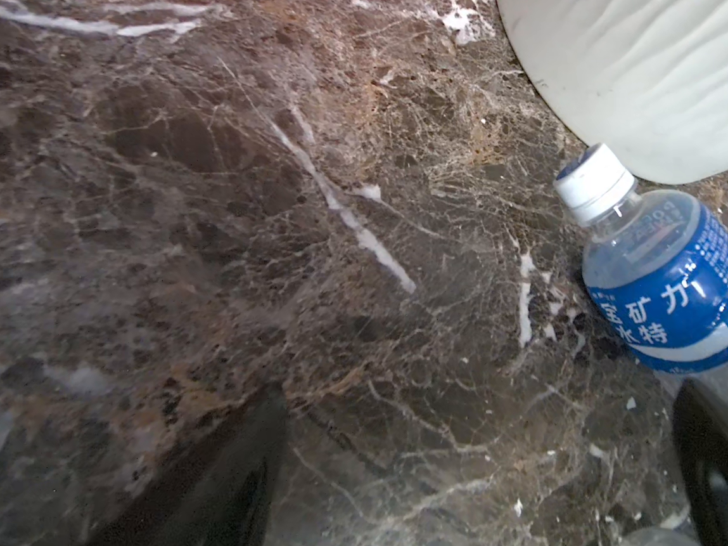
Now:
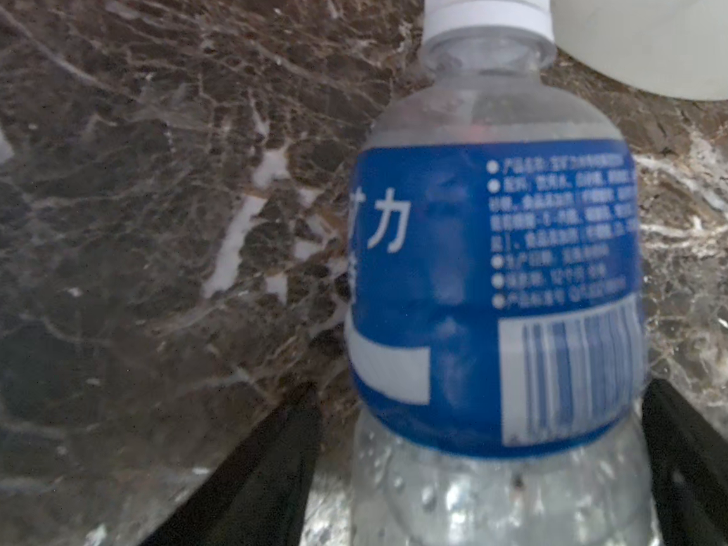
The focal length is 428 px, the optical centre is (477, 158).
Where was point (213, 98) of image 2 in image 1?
[490, 232]
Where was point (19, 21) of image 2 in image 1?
[396, 210]
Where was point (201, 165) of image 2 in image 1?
[497, 271]
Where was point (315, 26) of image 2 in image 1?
[519, 181]
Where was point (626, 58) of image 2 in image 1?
[665, 168]
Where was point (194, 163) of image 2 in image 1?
[494, 271]
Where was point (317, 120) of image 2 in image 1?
[537, 233]
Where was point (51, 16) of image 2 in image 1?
[409, 204]
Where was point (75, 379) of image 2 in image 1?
[480, 412]
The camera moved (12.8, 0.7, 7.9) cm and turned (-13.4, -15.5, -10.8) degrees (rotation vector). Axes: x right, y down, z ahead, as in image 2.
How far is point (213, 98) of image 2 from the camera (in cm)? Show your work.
Same point in image 1: (490, 232)
Lens distortion: small
With the camera's turn undone = (490, 232) rotated by (13.4, 15.5, 10.8) degrees = (603, 145)
Disparity in x = 603 − 213 = 390 px
Pixels from centre = 603 − 477 = 126 px
Depth = (focal length × move right − pixels from centre × move ahead) / disparity = (428 × 12.8 − 126 × 7.9) / 390 = (5478.4 − 995.4) / 390 = 4483 / 390 = 11.5 cm
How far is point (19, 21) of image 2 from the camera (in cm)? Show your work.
Same point in image 1: (396, 210)
Lens distortion: small, but non-square pixels can throw off triangulation
Estimated depth ≈ 10.4 cm
